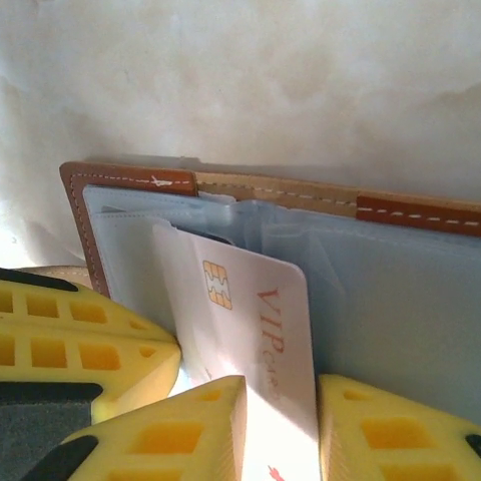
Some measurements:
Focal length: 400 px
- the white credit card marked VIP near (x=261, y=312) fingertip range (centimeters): 2.3
